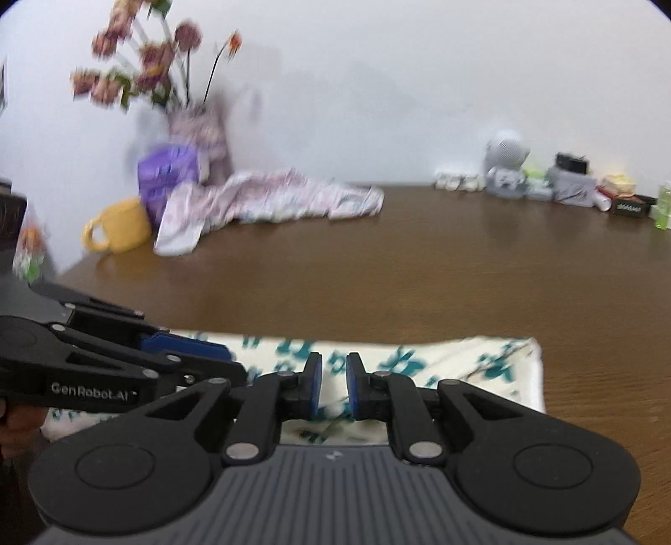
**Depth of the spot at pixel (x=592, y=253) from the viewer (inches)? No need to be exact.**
12 in.

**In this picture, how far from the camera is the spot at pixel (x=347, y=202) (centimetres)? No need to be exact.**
51 cm.

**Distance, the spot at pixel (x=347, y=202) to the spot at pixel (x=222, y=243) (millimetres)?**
212 mm.

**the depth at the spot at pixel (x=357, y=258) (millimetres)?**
356 mm.

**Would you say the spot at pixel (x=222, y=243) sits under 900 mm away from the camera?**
Yep.

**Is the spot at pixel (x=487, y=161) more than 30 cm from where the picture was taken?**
Yep.

